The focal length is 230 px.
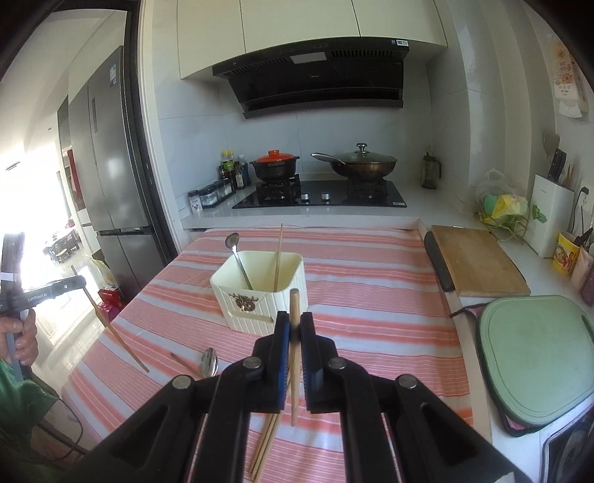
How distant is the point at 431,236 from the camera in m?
0.580

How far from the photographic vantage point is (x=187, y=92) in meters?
0.869

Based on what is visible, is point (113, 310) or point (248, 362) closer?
point (248, 362)

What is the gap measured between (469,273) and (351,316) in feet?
0.955

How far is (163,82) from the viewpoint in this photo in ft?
2.273

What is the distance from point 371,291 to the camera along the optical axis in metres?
0.507

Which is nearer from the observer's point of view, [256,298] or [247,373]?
[247,373]

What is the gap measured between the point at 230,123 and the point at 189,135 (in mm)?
369

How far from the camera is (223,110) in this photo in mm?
1192

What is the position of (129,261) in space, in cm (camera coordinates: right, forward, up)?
(-109.4, 123.8, -3.2)

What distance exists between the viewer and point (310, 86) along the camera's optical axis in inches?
35.76

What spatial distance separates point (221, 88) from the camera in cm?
111.2

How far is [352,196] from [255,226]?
437mm

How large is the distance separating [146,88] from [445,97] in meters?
1.325

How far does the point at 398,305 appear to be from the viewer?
455 millimetres

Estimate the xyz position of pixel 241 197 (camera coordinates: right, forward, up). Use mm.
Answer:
(-278, 1173, 320)

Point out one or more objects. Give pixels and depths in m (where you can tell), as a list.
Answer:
- metal spoon (238, 260): 0.486 m
- wooden cutting board (479, 260): 0.421 m
- cream utensil holder (260, 288)
- green board (538, 357)

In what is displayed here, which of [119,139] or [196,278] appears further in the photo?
[119,139]
